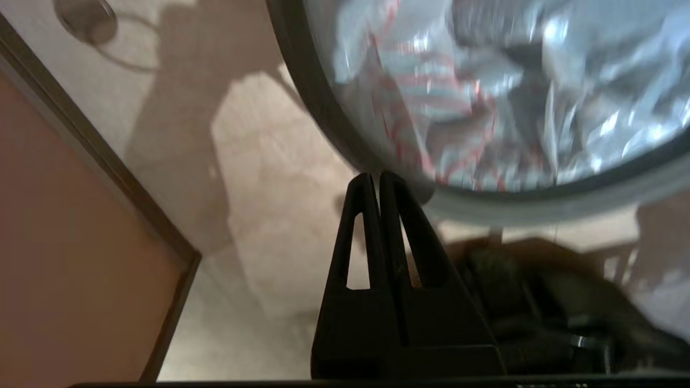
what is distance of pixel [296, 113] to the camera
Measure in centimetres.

45.7 cm or so.

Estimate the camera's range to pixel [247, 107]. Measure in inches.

17.7 in from the camera.

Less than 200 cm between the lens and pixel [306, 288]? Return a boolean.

True

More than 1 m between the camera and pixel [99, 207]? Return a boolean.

False

